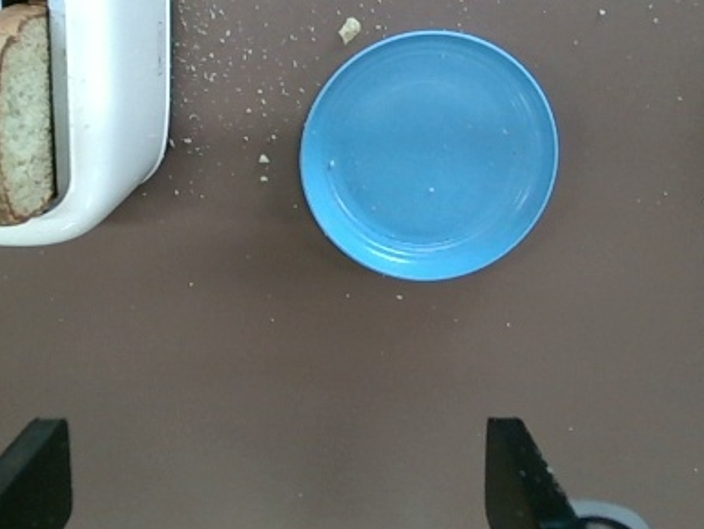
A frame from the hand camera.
What 3D move, in the hand's own frame, puts the fingertips on the blue plate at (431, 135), in millimeters? Use signs: + is right and down and forward.
[93, -52, 396]
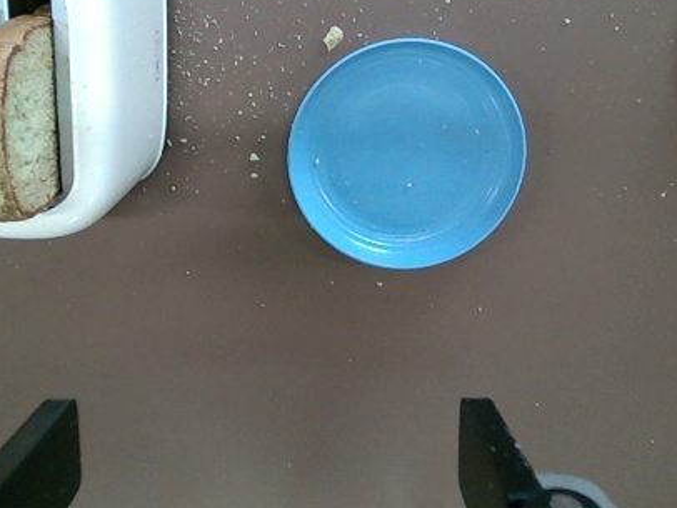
What 3D move, in the hand's own frame, puts the fingertips on the blue plate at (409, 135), in millimeters? Count right and down and forward as positive.
[92, -56, 390]
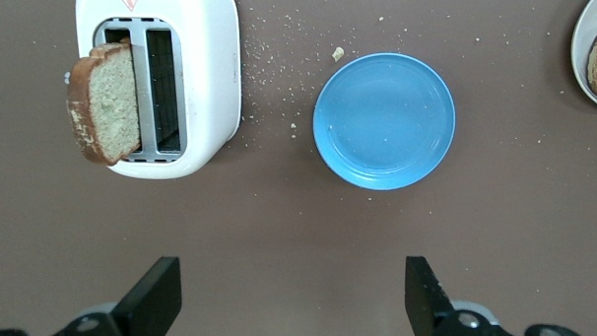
What 3D move, in the hand's own frame, puts the fingertips on the blue plate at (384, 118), in millimeters? Use signs: + is right and down and forward.
[104, -31, 387]
